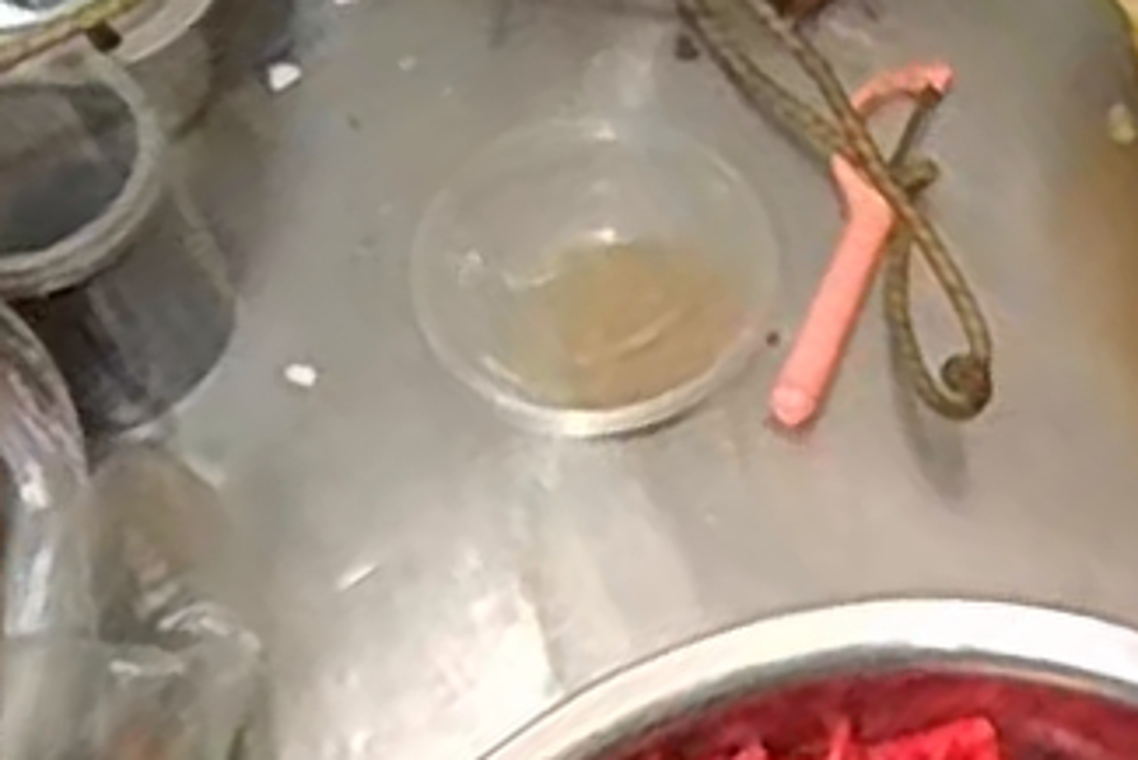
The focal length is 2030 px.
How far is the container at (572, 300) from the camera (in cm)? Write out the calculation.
Opposite edges: (410, 278), (780, 278)
Real size ≈ 11.6 cm
Apparent size = 780 − 410 = 370 px
Depth = focal length × real size / apparent size = 2030 × 11.6 / 370 = 63.6 cm
